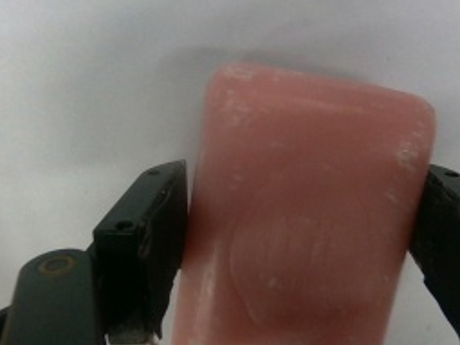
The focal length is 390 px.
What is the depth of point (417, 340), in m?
0.13
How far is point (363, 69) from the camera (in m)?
0.11
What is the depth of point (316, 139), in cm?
7.6
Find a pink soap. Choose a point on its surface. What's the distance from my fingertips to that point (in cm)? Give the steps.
Where the fingertips would meet: pixel (288, 196), depth ≈ 11.2 cm
Pink soap: pixel (318, 141), depth ≈ 7.6 cm
Ahead = object depth - fingertip depth = 7.6 - 11.2 = -3.6 cm
Right of the fingertips ≈ 0.3 cm
Down from the fingertips ≈ -1.3 cm
Straight-line distance = √(ahead² + right² + down²) = √((-3.6)² + 0.3² + (-1.3)²) = 3.8 cm
